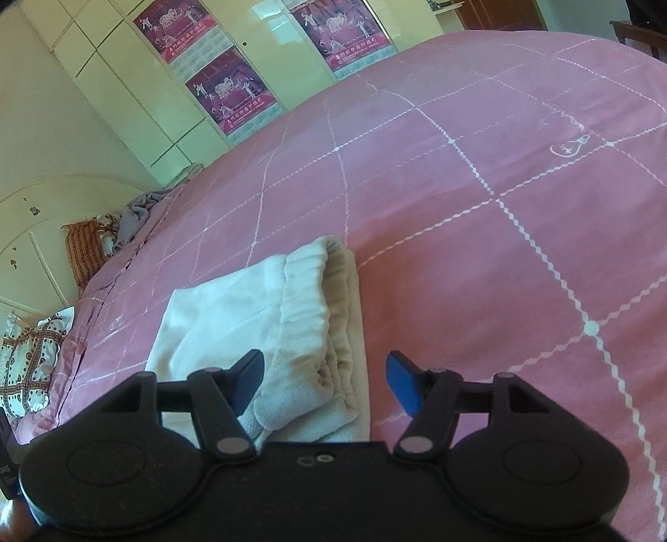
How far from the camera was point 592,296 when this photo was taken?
0.135 metres

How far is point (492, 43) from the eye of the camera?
0.530 m

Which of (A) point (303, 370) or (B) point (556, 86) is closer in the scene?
(A) point (303, 370)

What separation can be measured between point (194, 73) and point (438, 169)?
181.2cm

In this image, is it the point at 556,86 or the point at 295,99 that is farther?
the point at 295,99

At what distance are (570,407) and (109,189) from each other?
195.4 centimetres

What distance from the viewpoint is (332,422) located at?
16.4cm

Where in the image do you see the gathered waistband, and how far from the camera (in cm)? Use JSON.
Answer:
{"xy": [304, 309], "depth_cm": 20.7}

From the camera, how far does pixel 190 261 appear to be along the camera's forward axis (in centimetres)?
54.5

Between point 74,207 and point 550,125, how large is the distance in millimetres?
1741

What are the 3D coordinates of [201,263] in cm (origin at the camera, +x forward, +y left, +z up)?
(50.6, 21.9, 3.7)

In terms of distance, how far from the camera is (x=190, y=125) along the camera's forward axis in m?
1.623

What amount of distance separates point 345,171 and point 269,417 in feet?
1.181

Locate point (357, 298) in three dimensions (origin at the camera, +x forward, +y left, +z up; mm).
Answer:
(241, -23, -10)

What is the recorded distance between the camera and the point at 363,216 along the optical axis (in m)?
0.323

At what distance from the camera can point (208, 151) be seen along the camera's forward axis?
5.766 feet

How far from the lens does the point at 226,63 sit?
4.575ft

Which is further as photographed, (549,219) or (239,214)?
(239,214)
